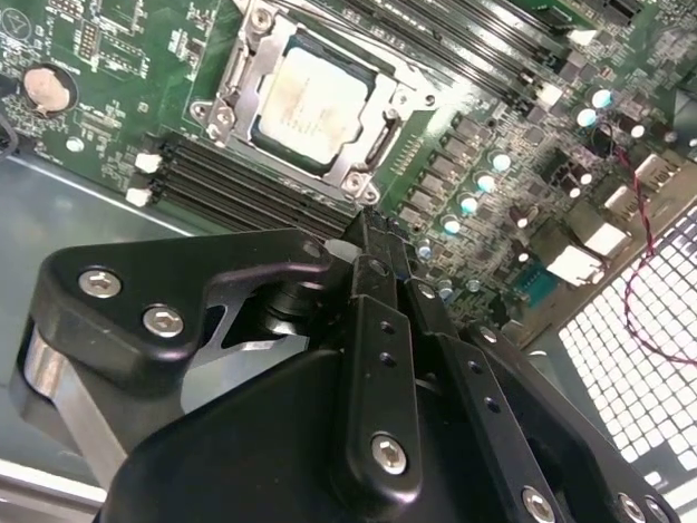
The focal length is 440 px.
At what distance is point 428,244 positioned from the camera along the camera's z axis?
243 mm

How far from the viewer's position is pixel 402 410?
0.071m

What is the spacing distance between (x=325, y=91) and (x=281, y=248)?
0.386 feet

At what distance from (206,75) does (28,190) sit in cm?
10.3

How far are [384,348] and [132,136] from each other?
194mm

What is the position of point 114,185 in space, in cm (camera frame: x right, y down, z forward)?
(-12.5, -4.1, 23.3)

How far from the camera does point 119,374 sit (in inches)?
2.56

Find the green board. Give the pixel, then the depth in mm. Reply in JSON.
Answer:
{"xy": [113, 61], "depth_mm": 199}

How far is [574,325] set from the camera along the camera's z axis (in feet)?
0.740

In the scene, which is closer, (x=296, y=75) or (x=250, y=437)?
(x=250, y=437)

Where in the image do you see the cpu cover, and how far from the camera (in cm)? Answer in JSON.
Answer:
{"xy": [243, 88], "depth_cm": 19.8}

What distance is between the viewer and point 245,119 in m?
0.205

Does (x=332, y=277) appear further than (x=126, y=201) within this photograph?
No

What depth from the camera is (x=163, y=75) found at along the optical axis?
0.662 feet

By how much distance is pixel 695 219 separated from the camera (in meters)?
0.189

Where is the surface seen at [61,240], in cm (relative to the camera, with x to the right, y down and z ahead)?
(-12.9, -1.0, 19.6)

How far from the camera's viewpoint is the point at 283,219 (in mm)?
241

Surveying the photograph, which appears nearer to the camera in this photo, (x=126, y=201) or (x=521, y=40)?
(x=521, y=40)

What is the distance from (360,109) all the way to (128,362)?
0.166m
